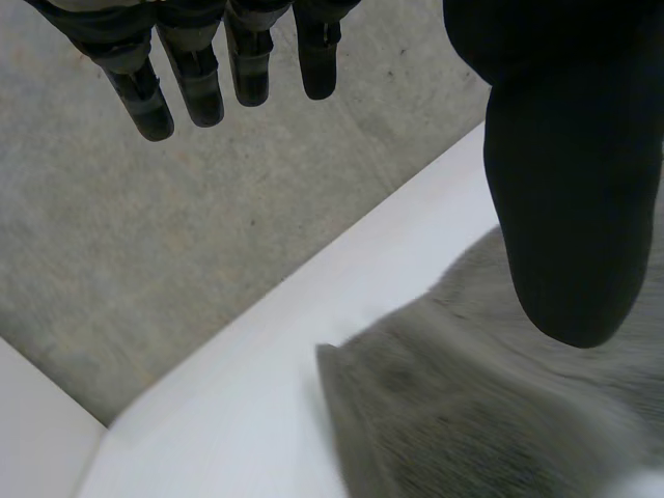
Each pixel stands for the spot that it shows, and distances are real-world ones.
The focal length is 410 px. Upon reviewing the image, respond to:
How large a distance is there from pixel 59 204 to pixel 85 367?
0.258m

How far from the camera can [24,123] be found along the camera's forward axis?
531 mm

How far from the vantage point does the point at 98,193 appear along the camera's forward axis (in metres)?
0.578

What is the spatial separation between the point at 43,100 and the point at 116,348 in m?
0.372

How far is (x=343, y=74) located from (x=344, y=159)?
0.130 m

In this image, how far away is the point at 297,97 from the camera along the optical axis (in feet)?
2.041

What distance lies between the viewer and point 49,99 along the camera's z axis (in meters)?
0.532

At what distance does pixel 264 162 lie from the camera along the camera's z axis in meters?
0.634

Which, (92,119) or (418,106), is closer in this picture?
(92,119)

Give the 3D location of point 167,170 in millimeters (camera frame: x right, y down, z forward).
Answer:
(-243, -120, 597)

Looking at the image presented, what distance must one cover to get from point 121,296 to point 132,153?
0.218m

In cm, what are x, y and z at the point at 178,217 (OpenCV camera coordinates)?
(-23.4, -5.3, 61.9)

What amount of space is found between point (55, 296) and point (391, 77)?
24.27 inches

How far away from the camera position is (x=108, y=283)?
0.614m

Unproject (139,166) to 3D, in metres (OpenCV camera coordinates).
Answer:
(-0.279, -0.124, 0.584)

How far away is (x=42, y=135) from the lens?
0.540m

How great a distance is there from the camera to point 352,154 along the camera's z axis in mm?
669

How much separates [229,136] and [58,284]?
0.334 metres

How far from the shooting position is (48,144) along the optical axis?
545mm

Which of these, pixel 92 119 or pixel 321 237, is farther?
pixel 321 237
